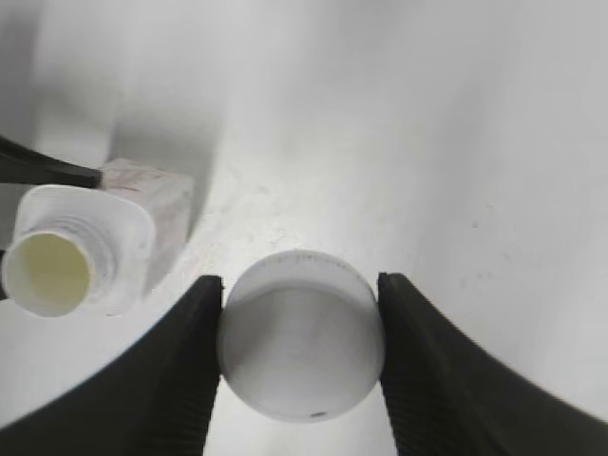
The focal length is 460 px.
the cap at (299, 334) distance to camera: 10.3 cm
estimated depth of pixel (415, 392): 8.8 cm
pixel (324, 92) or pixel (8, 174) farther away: pixel (324, 92)
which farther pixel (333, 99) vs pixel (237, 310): pixel (333, 99)
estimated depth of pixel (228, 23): 27.2 cm
